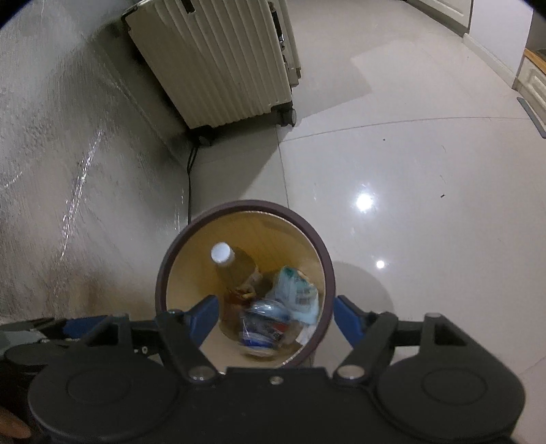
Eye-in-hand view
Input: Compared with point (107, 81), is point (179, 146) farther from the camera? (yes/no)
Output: yes
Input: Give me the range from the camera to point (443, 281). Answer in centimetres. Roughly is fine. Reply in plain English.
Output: 48 centimeters or so.
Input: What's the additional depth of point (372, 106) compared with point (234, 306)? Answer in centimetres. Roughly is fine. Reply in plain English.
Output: Depth difference is 28 centimeters.
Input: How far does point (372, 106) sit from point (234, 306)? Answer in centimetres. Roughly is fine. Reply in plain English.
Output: Around 74 centimeters, point to point.
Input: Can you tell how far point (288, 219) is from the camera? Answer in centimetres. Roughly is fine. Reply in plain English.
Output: Around 34 centimeters.
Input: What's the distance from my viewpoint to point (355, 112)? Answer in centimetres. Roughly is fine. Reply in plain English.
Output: Somewhere near 73 centimeters.
